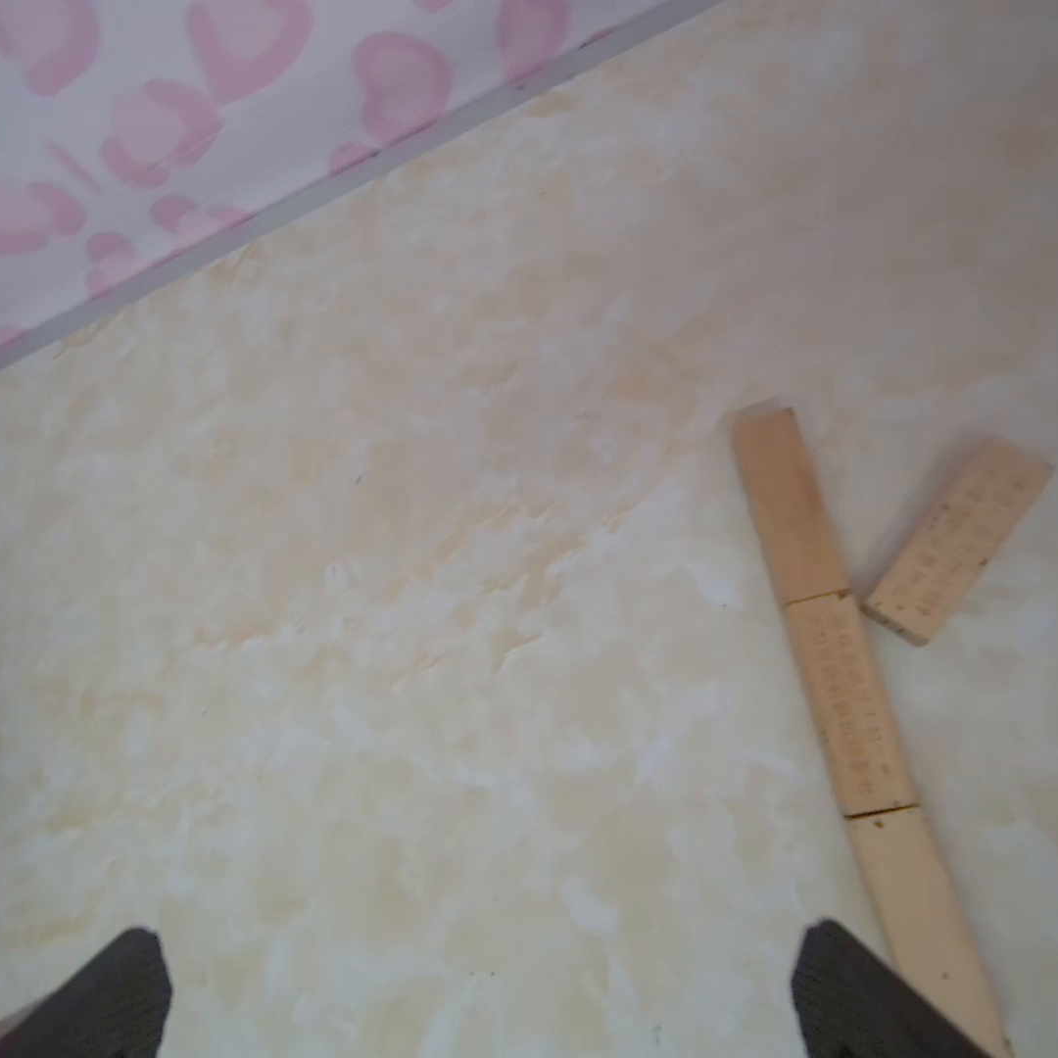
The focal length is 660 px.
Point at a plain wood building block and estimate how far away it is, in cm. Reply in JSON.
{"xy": [995, 487], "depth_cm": 24.6}
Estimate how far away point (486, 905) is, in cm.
28.8
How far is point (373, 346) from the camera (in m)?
0.365
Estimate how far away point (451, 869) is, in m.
0.296
